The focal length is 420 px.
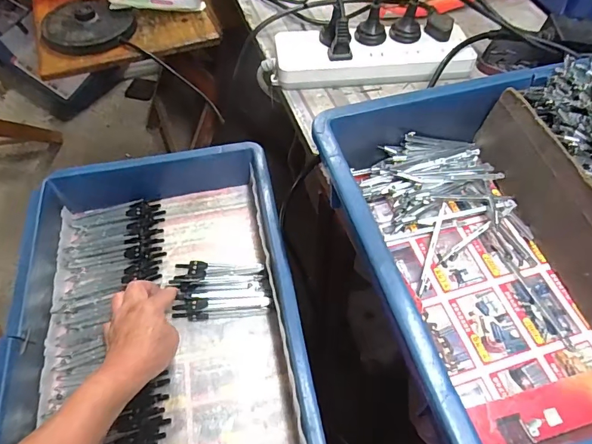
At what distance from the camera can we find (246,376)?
463mm

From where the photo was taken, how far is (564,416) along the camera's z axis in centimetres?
28.1

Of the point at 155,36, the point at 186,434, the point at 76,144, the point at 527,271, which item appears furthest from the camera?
the point at 76,144

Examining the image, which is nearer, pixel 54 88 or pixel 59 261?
pixel 59 261

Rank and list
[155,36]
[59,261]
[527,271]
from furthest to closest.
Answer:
[155,36]
[59,261]
[527,271]

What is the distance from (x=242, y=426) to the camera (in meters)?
0.43

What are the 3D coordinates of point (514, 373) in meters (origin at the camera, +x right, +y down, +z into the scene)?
(0.157, 0.108, 0.300)

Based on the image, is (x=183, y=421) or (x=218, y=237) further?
(x=218, y=237)

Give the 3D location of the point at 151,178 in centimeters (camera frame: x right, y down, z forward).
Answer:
(-20.0, -6.0, 58.9)

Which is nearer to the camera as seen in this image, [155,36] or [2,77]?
[155,36]

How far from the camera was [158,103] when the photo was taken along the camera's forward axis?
1.22m

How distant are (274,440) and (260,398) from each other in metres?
0.04

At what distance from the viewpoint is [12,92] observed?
4.616 feet

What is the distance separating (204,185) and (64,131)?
934 millimetres

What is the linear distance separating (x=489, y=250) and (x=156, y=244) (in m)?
0.40

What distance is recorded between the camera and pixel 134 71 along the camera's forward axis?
1.41 m

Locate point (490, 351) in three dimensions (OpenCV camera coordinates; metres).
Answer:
(0.144, 0.096, 0.309)

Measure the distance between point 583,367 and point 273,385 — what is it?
0.29 m

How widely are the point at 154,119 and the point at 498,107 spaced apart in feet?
3.60

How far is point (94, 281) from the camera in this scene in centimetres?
52.8

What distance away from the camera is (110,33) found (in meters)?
0.68

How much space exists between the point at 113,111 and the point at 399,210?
1234mm

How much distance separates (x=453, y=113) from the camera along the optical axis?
15.24 inches
